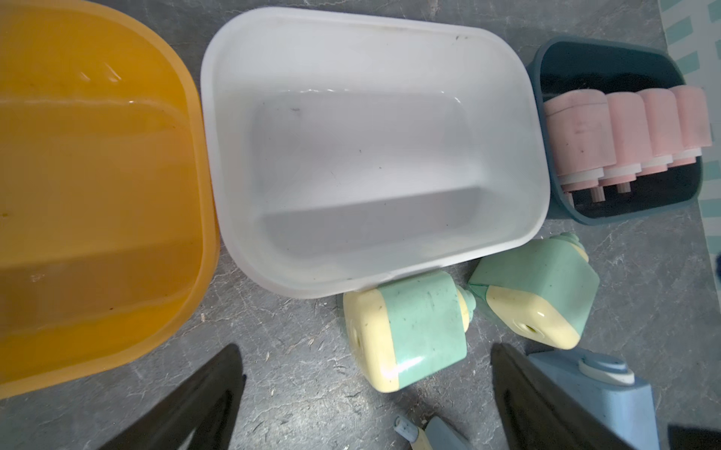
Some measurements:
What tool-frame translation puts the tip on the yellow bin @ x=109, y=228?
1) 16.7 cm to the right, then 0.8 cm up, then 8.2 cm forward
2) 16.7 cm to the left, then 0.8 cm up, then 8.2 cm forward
2
